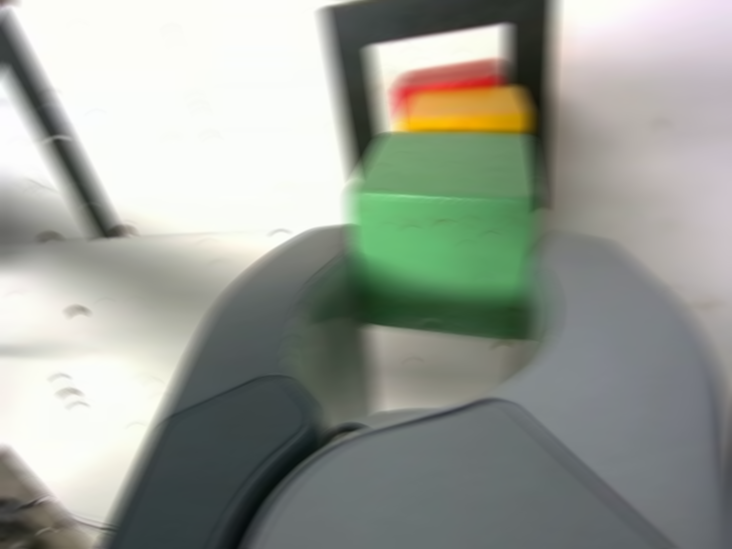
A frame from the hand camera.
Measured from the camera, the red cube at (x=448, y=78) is 182 mm away.
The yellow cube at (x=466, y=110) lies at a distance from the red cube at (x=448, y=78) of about 41 mm.
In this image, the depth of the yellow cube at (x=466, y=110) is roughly 149 mm.
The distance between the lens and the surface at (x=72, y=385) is 416 mm.
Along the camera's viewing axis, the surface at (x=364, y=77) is 217 mm out.
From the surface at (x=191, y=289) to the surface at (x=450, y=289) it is 255 mm.
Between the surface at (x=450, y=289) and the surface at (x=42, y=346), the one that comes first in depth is the surface at (x=450, y=289).
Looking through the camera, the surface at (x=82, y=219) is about 302 mm away.
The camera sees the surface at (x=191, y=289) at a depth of 317 mm.
